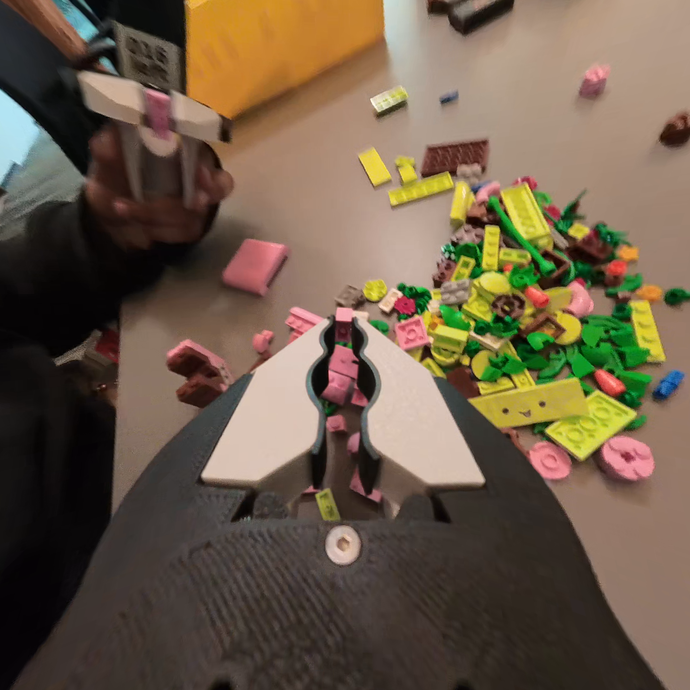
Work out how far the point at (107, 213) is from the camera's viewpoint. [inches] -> 9.2 inches.
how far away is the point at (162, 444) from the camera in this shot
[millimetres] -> 198 millimetres.
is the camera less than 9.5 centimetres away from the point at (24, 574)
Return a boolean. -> False
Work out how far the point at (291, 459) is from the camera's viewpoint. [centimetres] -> 6.8 centimetres.
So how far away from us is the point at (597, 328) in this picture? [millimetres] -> 141 millimetres.
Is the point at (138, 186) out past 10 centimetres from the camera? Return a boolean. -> True
